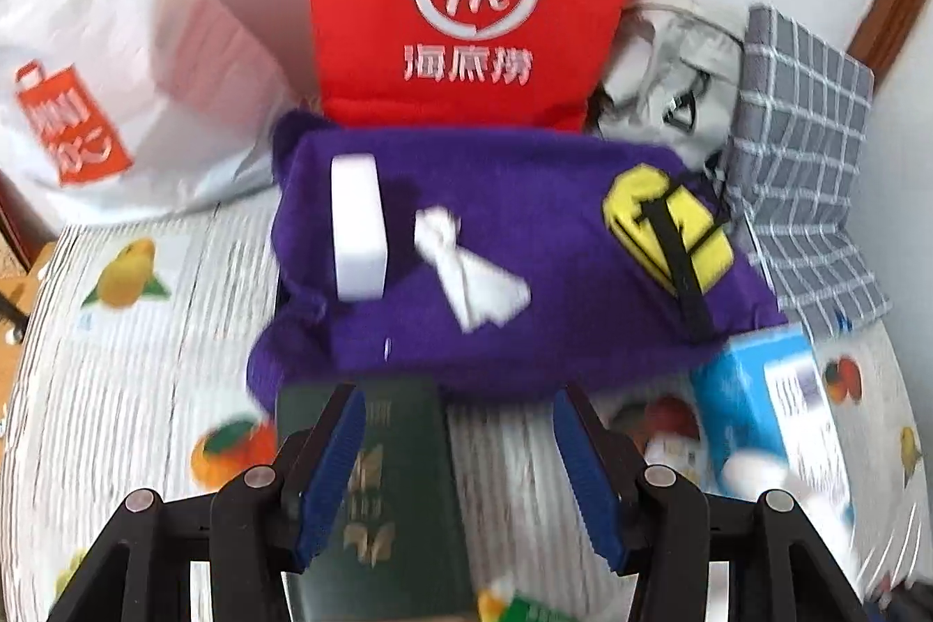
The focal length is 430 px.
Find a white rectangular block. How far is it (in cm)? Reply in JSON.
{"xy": [355, 191], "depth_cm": 25.5}
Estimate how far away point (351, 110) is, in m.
0.318
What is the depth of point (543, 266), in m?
0.303
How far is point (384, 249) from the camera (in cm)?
23.9
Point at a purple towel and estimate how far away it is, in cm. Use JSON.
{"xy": [526, 194], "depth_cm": 34.0}
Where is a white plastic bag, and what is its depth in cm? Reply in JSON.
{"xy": [139, 103], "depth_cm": 17.9}
